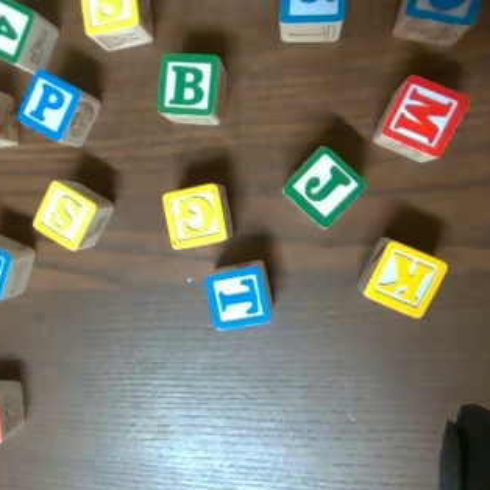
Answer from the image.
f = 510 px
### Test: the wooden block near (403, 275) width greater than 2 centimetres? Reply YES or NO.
YES

